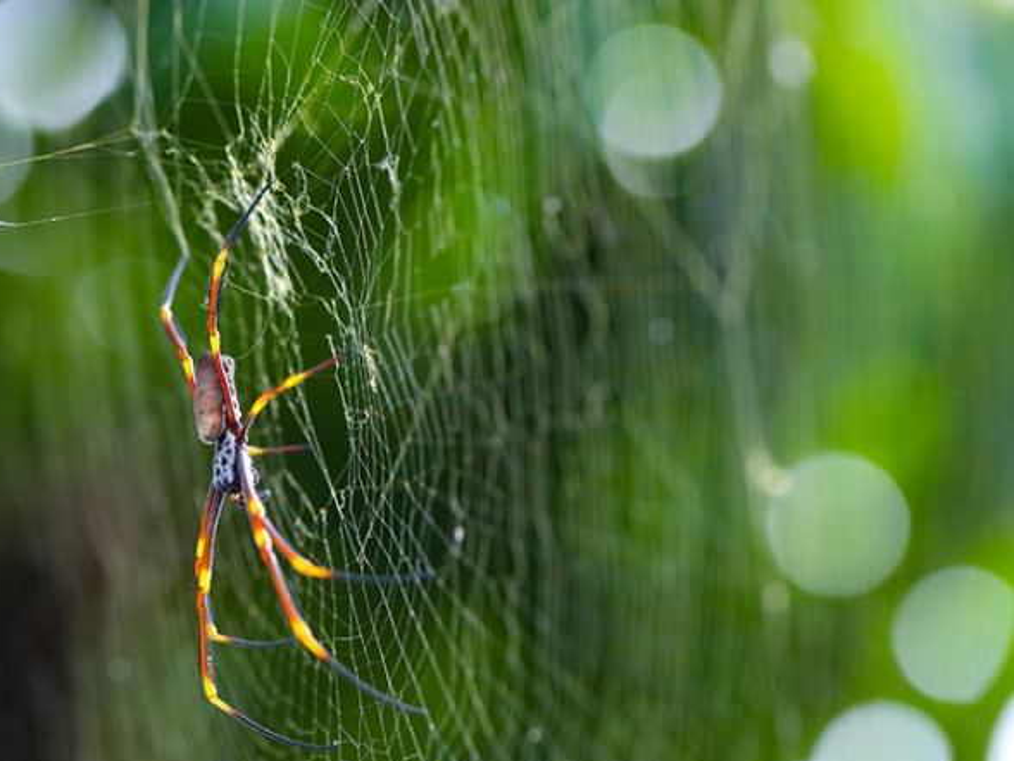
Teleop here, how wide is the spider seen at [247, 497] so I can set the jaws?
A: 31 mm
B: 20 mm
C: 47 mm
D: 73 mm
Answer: C
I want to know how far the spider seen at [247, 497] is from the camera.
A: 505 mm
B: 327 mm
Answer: B
